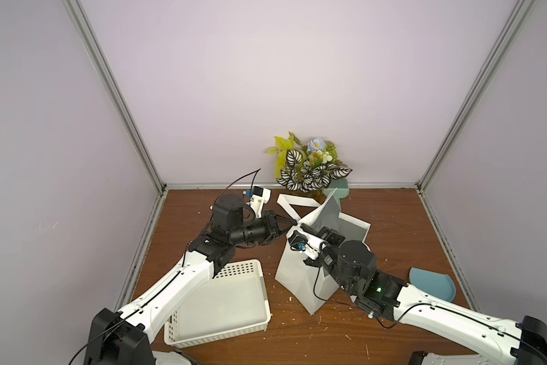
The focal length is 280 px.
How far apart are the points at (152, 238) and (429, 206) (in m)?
1.178
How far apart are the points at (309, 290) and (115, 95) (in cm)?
88.4
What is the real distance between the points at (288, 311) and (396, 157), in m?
0.755
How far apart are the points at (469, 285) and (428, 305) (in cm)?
64.8
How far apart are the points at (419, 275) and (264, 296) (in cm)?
54.1
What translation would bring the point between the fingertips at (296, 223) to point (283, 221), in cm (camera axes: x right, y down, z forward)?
-3.4, -0.7, -1.4
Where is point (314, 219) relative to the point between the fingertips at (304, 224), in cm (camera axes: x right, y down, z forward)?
3.3, -1.2, 5.2
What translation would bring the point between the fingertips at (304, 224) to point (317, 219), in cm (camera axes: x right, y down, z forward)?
4.3, -1.0, 6.5
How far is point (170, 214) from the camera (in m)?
1.160
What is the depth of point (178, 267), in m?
0.527
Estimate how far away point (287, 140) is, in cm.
107.0
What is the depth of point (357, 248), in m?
0.538
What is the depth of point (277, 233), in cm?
67.6
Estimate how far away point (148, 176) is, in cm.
117.9
